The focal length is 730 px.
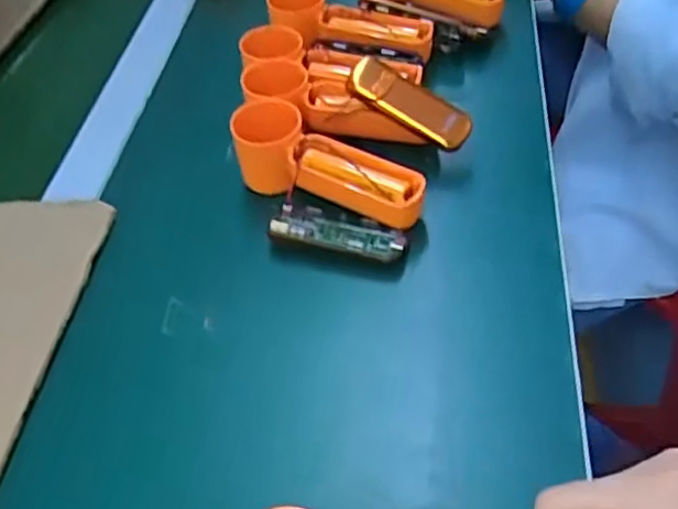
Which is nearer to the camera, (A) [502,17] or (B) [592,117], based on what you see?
(A) [502,17]

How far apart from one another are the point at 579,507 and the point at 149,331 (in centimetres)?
24.5

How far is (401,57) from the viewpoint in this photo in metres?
0.51

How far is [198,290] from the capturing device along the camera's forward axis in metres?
0.42

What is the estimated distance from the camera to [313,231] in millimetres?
428

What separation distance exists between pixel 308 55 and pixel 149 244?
0.572 ft

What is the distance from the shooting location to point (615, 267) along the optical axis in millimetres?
708

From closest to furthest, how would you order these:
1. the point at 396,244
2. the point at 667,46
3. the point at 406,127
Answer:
1. the point at 396,244
2. the point at 406,127
3. the point at 667,46

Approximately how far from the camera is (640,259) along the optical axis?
0.70m

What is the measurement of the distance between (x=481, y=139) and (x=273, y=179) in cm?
15.2

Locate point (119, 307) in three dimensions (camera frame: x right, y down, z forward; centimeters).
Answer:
(-12.7, 3.1, 41.9)

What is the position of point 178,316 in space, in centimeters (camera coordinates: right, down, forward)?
(-9.0, 3.5, 41.0)

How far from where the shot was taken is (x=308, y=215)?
438 mm

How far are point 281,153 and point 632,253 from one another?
0.42 metres

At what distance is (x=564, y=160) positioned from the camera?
2.458 ft

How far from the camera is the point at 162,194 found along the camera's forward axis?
48.2 cm

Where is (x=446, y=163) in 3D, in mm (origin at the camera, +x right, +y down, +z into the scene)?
(72, -61, 494)

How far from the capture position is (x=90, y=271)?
436 millimetres

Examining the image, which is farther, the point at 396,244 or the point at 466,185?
the point at 466,185

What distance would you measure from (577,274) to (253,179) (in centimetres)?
39.1

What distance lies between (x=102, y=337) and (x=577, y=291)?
480 mm

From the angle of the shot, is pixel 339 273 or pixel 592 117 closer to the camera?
pixel 339 273

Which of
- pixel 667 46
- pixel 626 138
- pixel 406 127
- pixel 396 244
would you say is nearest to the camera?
pixel 396 244
